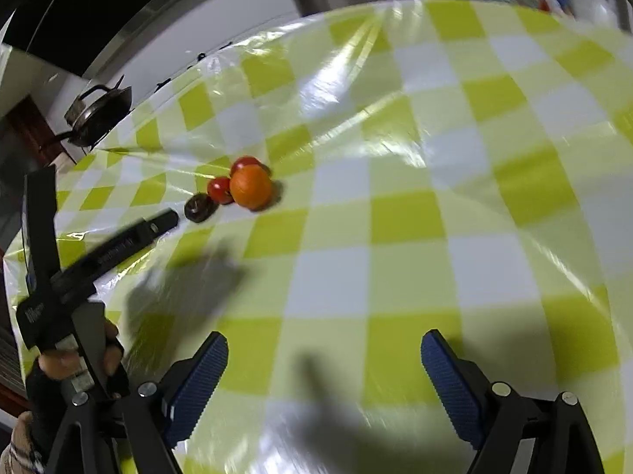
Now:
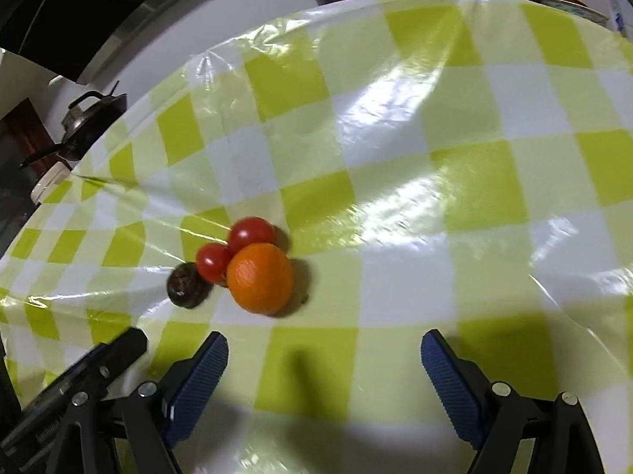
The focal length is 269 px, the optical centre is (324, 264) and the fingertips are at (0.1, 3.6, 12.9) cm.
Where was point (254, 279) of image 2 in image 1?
[247, 183]
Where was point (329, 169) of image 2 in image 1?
[295, 123]
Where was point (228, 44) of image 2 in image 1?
[230, 49]
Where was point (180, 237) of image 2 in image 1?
[194, 179]
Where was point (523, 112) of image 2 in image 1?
[421, 76]
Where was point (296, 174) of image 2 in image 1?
[275, 129]
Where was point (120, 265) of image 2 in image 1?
[146, 203]
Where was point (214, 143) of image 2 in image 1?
[221, 113]
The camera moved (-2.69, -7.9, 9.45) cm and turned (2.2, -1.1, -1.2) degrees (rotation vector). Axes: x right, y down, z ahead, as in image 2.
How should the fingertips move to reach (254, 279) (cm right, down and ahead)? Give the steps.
Match in image 1: (247, 183)
Lens distortion: too large to triangulate
Depth ≈ 15.4 cm
Right of the camera = (x - centre x) × depth / focal length = (254 - 324) × 15.4 / 269 = -4.0 cm
Down from the camera = (y - centre y) × depth / focal length = (279 - 264) × 15.4 / 269 = 0.9 cm
From the fingertips = (right, down, depth) - fingertips = (-4.0, 0.9, 15.4) - (0.1, 3.6, 12.9) = (-4.1, -2.7, 2.5) cm
Between the fingers? no
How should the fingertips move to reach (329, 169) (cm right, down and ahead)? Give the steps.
Match in image 1: (295, 123)
Lens distortion: too large to triangulate
Depth ≈ 18.0 cm
Right of the camera ≈ 0.3 cm
Down from the camera ≈ -6.7 cm
From the fingertips = (right, down, depth) - fingertips = (0.3, -6.7, 18.0) - (0.1, 3.6, 12.9) = (0.2, -10.3, 5.1) cm
Between the fingers? no
